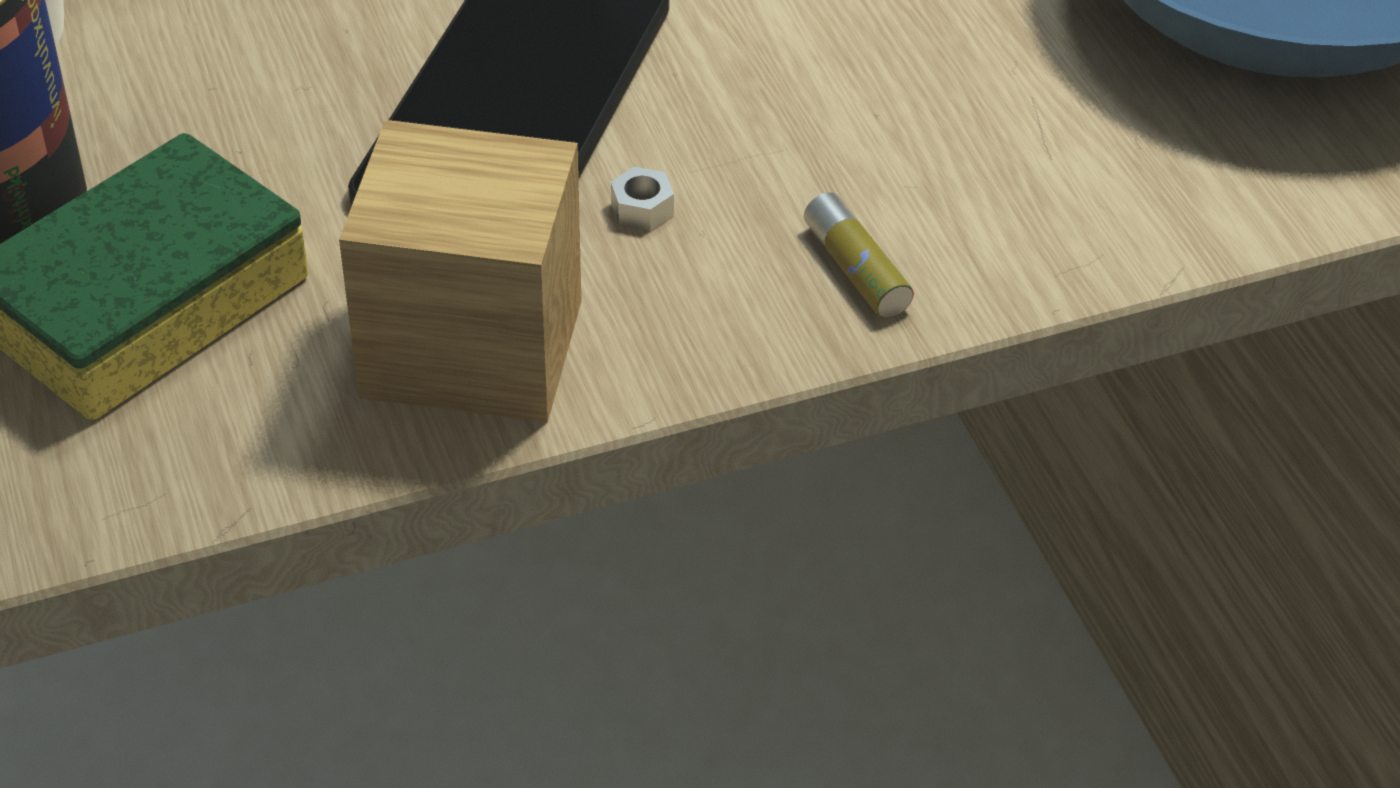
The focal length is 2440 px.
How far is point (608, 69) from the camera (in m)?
0.87
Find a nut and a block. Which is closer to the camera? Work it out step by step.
Nut: at (642, 188), depth ≈ 83.5 cm
Block: at (463, 269), depth ≈ 72.3 cm
Comparison: 72.3 < 83.5
Closer: block
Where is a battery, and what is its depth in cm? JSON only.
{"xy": [858, 255], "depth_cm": 80.1}
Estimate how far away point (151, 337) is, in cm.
76.1
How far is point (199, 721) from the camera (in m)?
1.62
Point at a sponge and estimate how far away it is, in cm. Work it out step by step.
Position in the image: (144, 273)
Opposite edges: (89, 190), (197, 350)
Size in the image = √((197 − 89)² + (350 − 190)²) = 193 px
Physical size ≈ 6.5 cm
Distance from the camera = focal length × physical size / size in the image = 2440 × 6.5 / 193 = 82.2 cm
